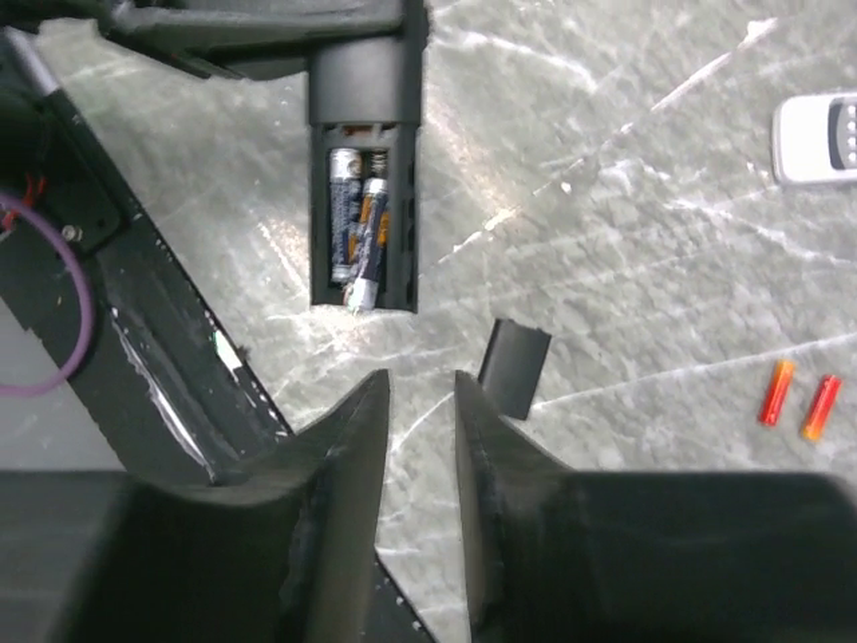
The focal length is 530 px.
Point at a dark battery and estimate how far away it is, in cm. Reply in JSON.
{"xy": [346, 164], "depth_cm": 17.0}
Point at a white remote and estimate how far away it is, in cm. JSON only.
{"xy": [813, 139], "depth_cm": 32.9}
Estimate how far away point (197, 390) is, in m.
0.38
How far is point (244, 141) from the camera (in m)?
0.38
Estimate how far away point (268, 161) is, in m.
0.38
